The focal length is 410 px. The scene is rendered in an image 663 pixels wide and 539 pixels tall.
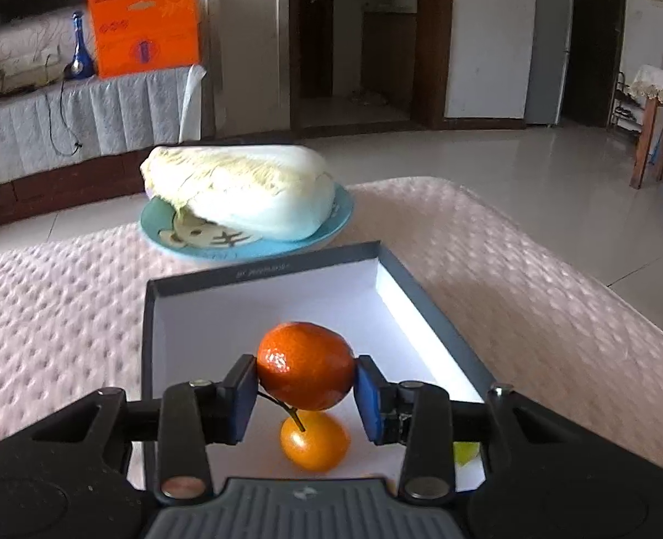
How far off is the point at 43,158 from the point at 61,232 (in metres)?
0.322

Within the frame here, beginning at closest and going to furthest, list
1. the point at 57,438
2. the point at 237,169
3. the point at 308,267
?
the point at 57,438
the point at 308,267
the point at 237,169

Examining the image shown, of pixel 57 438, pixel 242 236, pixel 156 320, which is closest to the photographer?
pixel 57 438

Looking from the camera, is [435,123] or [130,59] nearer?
[130,59]

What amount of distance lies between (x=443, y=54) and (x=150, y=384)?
8.478 feet

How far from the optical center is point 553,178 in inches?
79.58

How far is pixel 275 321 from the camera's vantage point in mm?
289

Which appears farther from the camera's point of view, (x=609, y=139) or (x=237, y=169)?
(x=609, y=139)

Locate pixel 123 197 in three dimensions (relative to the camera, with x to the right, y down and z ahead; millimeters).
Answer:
(-854, -300, 1533)

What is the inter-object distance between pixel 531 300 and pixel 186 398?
30.7 cm

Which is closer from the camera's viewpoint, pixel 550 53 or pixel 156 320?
pixel 156 320

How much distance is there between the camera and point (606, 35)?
2684 mm

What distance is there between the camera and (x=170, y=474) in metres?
0.061

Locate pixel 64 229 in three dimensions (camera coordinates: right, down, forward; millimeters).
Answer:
(-1018, -154, 1334)

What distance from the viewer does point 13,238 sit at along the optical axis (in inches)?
50.38

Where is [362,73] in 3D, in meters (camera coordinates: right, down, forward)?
(0.290, -1.687, 3.277)

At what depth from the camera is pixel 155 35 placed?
125.4 cm

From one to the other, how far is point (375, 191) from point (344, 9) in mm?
3185

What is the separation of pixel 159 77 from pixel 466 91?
6.392 ft

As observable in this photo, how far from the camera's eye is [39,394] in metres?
0.219

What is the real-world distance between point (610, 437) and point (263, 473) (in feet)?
0.709

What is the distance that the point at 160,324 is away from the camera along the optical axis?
0.848ft

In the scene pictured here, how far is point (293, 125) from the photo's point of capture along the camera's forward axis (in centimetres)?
210.0
